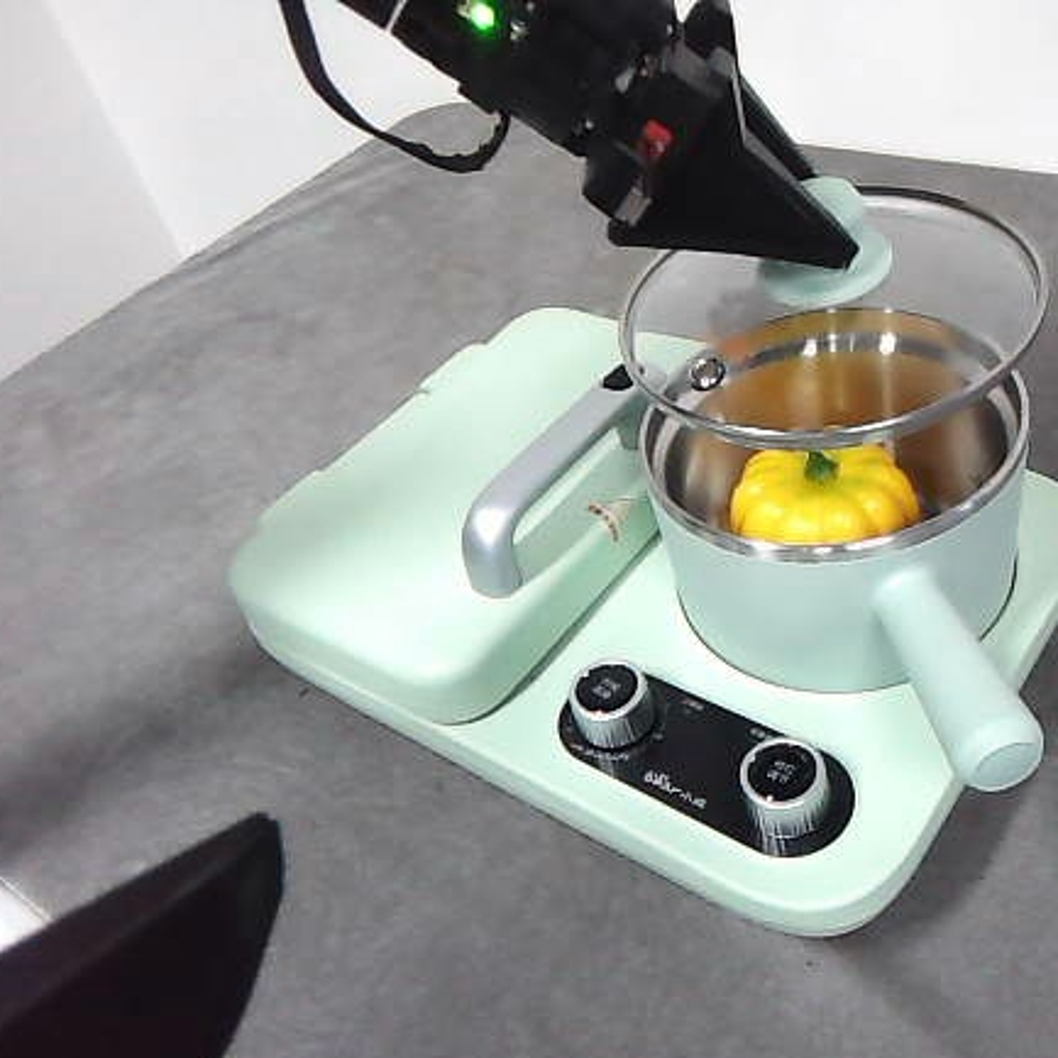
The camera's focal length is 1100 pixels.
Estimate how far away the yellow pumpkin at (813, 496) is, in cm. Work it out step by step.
Physical span ~ 8.1 cm
Endpoints: (728, 501), (916, 491)
Span in the image = sqrt((916 - 728)**2 + (501 - 491)**2) = 188 px
Depth = focal length * physical span / span in the image = 1100 * 8.1 / 188 = 47.4 cm
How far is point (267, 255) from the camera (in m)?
0.95
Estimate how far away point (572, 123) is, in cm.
37.7
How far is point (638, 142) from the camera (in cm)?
38.0
